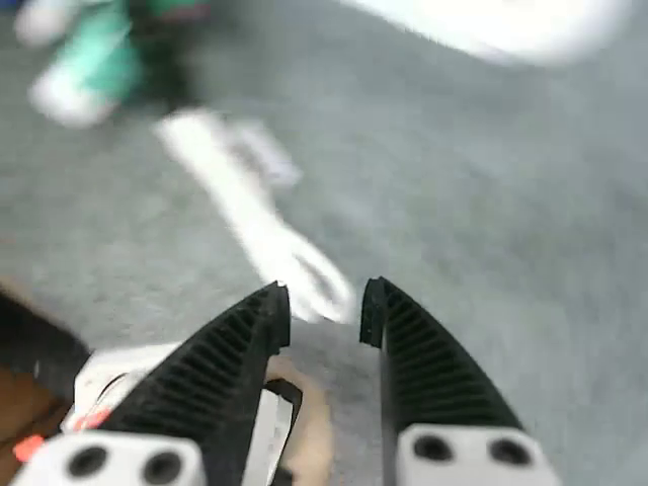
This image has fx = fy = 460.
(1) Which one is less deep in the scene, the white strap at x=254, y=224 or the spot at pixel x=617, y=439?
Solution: the white strap at x=254, y=224
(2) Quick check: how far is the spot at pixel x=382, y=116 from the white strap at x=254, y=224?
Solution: 6.2 cm
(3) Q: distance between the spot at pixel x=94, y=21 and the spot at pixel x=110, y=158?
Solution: 4.9 cm
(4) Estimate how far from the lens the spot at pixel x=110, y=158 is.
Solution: 16.8 cm
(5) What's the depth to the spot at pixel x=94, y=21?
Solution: 13.4 cm
